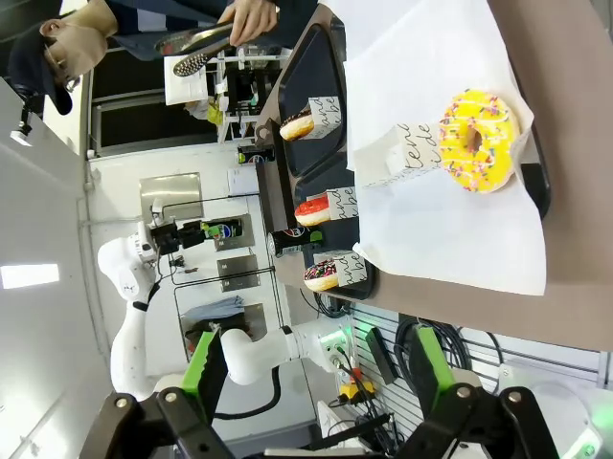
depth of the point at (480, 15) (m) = 0.24
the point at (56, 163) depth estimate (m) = 2.12
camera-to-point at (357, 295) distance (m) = 0.62
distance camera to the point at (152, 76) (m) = 3.21
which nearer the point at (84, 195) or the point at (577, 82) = point at (577, 82)
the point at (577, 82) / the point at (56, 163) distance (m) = 2.91
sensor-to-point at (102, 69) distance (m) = 3.01
